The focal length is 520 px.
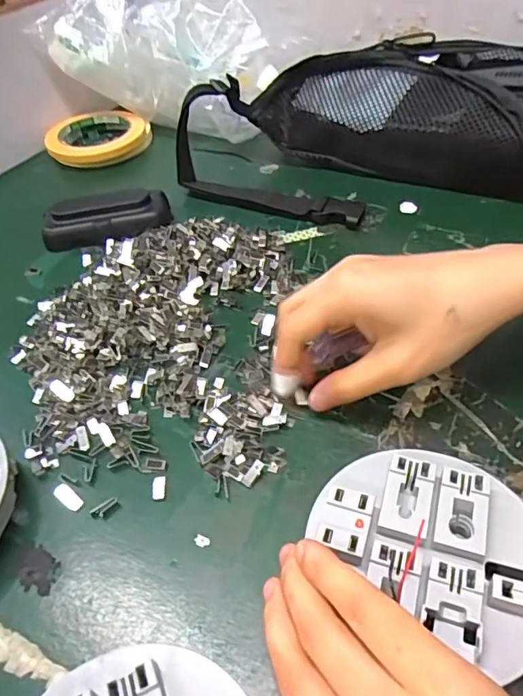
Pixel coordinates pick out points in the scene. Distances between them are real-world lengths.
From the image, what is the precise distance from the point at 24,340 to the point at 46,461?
0.108 meters

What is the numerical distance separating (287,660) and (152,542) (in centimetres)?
9.1

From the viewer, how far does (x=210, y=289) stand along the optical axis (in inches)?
14.98

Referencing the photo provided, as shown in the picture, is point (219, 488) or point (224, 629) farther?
point (219, 488)

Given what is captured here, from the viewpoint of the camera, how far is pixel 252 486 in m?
0.269

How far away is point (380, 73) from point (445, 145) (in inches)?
3.65

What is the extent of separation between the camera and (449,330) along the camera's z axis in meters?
0.247

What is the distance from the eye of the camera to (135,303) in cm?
35.9

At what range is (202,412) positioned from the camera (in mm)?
303

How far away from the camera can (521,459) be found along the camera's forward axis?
0.876 feet

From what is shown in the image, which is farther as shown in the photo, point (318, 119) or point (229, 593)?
point (318, 119)

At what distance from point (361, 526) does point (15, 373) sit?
9.69 inches

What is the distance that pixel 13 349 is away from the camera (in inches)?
14.04

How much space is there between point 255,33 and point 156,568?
1.479ft

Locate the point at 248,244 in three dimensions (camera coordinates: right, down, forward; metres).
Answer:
(-0.010, -0.080, 0.401)

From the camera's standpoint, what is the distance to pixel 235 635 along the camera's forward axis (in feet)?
0.731

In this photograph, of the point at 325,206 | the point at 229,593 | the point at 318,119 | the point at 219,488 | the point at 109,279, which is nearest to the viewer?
the point at 229,593

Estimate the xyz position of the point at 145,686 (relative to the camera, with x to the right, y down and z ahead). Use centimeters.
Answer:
(-4.3, 12.5, 19.1)

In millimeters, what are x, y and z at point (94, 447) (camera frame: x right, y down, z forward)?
(-94, 56, 293)

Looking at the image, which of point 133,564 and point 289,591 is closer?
point 289,591

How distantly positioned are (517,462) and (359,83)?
0.353 m

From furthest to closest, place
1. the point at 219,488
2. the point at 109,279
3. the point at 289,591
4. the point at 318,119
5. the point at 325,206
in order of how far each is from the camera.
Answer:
the point at 318,119
the point at 325,206
the point at 109,279
the point at 219,488
the point at 289,591

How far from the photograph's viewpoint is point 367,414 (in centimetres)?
29.6
